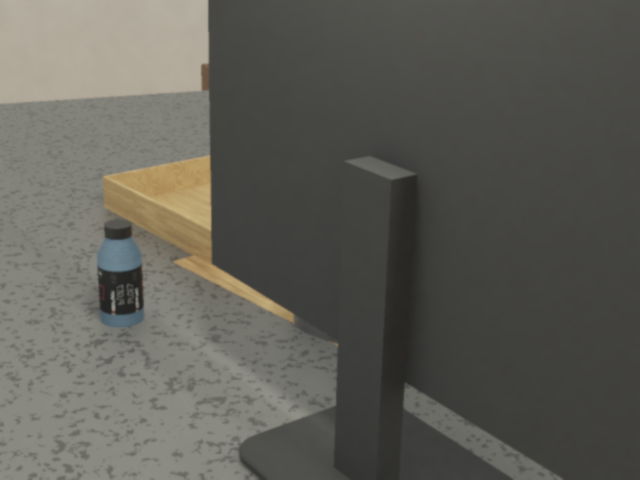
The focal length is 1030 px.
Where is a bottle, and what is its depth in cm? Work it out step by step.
Location: (120, 276)
Edges: (118, 219), (122, 326)
Apparent span = √((122 − 118)² + (326 − 219)²) = 107 px
True span ≈ 11.8 cm
Distance = focal length × true span ÷ apparent span = 1030 × 11.8 ÷ 107 = 113.6 cm
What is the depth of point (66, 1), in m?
4.192
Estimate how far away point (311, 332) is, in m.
1.127
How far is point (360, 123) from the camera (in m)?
0.794
